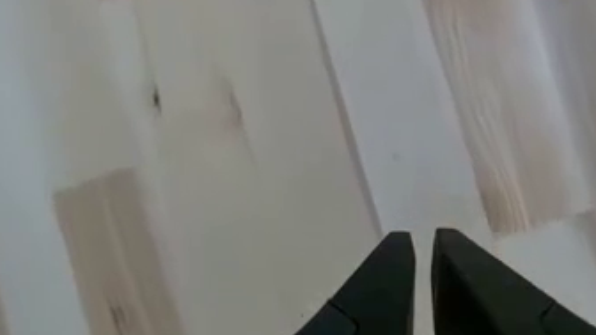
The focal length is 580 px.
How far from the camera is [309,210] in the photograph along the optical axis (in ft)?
0.809

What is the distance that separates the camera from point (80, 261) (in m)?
0.263

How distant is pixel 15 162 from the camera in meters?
0.268

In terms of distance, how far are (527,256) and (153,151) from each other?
166mm

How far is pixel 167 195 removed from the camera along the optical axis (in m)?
0.256

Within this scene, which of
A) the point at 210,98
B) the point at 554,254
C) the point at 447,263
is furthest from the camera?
the point at 210,98

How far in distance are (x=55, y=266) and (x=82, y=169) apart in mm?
44

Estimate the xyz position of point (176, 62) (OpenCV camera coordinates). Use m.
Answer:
(-0.051, -0.045, 0.256)

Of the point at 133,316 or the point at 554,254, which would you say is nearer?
the point at 554,254

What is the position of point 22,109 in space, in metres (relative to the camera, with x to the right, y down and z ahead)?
(-0.120, -0.026, 0.267)

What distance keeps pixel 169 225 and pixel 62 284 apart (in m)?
0.054

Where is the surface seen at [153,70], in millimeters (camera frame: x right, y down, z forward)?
(-61, -42, 258)

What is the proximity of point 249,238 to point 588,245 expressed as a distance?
0.143 m

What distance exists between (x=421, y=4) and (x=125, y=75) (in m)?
0.132

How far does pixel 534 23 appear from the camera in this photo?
0.759 feet

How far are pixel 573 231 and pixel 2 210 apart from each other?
247mm

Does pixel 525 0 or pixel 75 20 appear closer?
pixel 525 0

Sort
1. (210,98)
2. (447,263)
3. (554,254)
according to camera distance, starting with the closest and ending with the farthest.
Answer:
(447,263) → (554,254) → (210,98)

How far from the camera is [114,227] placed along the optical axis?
0.854 ft

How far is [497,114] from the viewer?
234 millimetres

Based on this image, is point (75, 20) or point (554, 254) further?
point (75, 20)

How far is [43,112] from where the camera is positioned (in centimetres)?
26.6

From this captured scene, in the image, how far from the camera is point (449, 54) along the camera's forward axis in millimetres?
237
